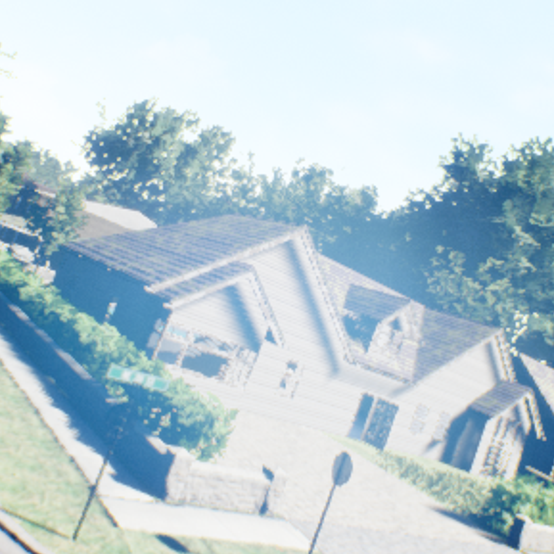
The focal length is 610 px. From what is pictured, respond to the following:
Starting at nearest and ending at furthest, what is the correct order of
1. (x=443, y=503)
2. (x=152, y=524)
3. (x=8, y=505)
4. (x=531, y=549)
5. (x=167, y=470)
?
(x=8, y=505) < (x=152, y=524) < (x=167, y=470) < (x=531, y=549) < (x=443, y=503)

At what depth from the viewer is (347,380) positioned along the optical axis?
28284mm

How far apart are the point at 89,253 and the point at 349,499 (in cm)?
1579

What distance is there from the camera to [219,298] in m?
22.3

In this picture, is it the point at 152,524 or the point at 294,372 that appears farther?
the point at 294,372

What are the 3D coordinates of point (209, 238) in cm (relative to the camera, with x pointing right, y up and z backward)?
(-278, 163, -2576)

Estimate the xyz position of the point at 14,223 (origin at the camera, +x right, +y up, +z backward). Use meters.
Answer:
(-24.66, 5.11, -57.99)

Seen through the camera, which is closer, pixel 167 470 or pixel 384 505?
pixel 167 470

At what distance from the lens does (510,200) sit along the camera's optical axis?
72378 mm

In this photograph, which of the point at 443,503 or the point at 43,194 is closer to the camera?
the point at 443,503

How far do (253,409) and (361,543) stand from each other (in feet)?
38.7

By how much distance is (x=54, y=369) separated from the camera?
58.8 feet

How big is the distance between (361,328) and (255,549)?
756 inches

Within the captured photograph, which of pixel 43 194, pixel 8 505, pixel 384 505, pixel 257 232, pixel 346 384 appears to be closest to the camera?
pixel 8 505

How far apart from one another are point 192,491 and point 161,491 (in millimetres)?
695

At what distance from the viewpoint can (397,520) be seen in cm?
1750

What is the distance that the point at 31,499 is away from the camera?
9.71 metres

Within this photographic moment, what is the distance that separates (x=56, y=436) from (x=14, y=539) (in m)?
4.66

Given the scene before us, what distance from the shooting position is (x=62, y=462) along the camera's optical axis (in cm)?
1168

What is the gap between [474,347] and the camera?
1287 inches

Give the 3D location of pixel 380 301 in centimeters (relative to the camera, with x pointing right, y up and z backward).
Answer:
(510, -119, -3002)

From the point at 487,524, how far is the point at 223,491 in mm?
12154

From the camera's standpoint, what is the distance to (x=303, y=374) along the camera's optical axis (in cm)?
2672
